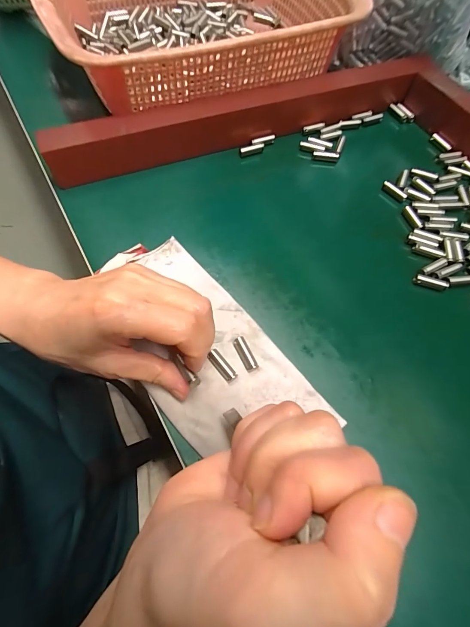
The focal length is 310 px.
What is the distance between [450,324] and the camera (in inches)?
21.46

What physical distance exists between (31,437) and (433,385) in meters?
0.60

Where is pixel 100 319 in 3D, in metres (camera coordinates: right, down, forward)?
(-0.066, 0.003, 0.153)

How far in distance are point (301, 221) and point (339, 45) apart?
9.74 inches

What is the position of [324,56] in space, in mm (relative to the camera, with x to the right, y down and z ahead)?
(91, -262, 314)

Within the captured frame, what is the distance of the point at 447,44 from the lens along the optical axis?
325 millimetres

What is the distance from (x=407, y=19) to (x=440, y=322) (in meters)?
0.44

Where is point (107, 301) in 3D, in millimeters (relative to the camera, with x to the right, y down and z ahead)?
(-63, -6, 153)

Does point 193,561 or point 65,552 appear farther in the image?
point 65,552

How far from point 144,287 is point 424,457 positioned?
56.5 centimetres

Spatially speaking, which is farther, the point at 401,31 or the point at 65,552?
the point at 401,31

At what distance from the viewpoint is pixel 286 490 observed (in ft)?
0.30

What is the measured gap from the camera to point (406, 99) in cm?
33.3

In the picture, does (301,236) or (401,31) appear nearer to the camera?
(401,31)

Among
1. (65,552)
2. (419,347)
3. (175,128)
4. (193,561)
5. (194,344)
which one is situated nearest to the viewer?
(193,561)

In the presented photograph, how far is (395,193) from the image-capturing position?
28.5cm

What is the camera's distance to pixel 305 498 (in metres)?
0.09

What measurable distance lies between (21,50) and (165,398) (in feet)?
1.59

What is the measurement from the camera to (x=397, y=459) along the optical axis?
526 mm

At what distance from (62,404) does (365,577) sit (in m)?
0.28

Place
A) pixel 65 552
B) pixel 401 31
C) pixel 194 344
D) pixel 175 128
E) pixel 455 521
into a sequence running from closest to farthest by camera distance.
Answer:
pixel 194 344
pixel 65 552
pixel 175 128
pixel 401 31
pixel 455 521

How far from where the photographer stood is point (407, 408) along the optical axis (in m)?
0.56

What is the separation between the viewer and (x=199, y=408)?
0.652 feet
